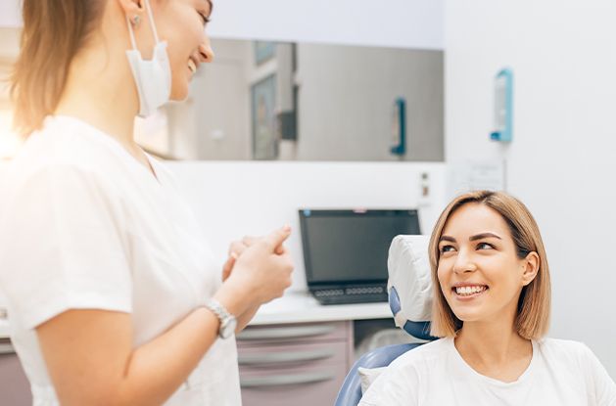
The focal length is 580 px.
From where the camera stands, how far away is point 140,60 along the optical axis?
0.90 m

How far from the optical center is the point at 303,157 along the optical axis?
9.17ft

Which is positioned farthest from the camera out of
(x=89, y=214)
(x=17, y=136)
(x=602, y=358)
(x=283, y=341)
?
(x=283, y=341)

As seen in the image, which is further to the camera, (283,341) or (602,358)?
(283,341)

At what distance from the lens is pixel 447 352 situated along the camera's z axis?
1.49 metres

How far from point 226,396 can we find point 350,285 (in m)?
1.64

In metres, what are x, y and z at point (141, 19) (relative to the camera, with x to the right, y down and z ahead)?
(-0.26, -0.29, 0.91)

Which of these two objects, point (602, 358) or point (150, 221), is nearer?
point (150, 221)

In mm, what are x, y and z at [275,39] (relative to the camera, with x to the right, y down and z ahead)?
(-154, -781, 2754)

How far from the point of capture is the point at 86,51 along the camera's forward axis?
2.84 ft

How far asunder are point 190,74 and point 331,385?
5.32 feet

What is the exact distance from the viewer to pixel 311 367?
2.29 m

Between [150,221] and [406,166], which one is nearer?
[150,221]

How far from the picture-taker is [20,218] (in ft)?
2.36

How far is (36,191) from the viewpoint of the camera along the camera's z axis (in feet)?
2.37

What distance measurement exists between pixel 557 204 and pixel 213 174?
4.87ft

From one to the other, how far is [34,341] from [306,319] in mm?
1553

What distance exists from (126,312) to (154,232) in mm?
149

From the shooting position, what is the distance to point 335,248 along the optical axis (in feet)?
8.80

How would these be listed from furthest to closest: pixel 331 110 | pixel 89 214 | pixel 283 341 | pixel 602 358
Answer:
pixel 331 110, pixel 283 341, pixel 602 358, pixel 89 214

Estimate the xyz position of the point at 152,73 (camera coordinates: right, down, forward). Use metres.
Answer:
(-0.25, -0.21, 0.93)

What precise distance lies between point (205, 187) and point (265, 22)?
839mm

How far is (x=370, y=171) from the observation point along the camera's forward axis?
9.43 feet
